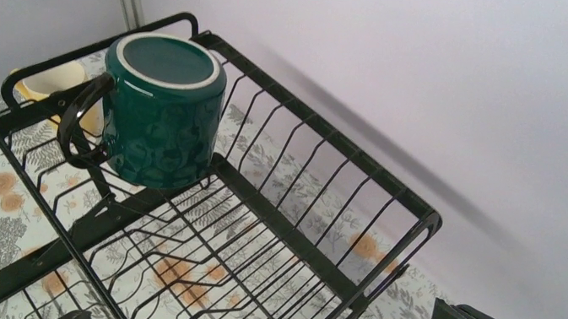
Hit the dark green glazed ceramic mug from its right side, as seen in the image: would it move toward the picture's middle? no
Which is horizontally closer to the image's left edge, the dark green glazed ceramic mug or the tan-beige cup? the tan-beige cup
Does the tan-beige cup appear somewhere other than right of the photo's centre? yes
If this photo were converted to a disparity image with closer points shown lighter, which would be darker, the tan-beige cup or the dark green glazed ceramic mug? the tan-beige cup
